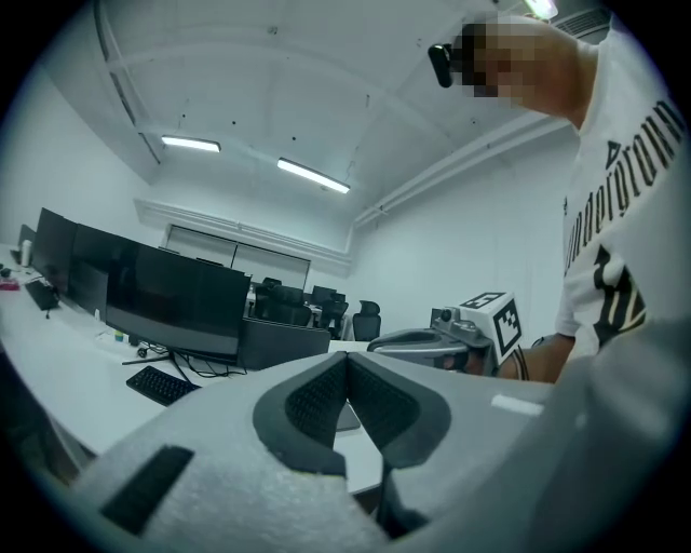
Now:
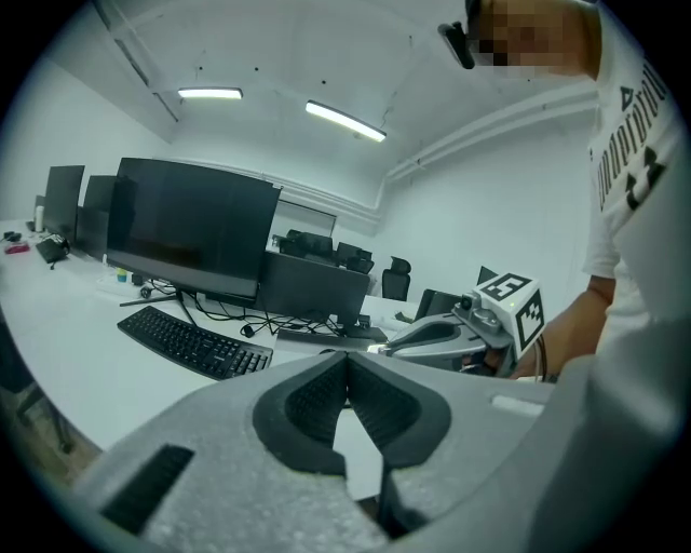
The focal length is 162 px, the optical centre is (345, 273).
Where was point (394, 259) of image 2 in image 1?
[363, 303]
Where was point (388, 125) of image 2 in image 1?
[351, 178]
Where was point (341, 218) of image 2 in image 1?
[315, 263]
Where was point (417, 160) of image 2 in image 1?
[380, 206]
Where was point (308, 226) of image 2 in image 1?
[284, 271]
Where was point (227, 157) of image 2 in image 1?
[205, 205]
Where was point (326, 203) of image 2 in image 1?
[300, 249]
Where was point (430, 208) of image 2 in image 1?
[394, 250]
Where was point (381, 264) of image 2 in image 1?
[353, 307]
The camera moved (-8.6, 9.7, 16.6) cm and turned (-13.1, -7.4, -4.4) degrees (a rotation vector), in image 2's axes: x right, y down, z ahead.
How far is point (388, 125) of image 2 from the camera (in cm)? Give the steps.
Match in image 1: (351, 178)
Lens distortion: too large to triangulate
Depth by eye ≈ 214.9 cm
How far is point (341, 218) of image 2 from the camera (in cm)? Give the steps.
Match in image 1: (315, 263)
Lens distortion: small
Corrected for the turn = (315, 263) rotated by (13.1, 7.4, 4.4) degrees = (338, 223)
Parallax in y = 223 - 218 = 5 px, too small to triangulate
Depth by eye ≈ 370.9 cm
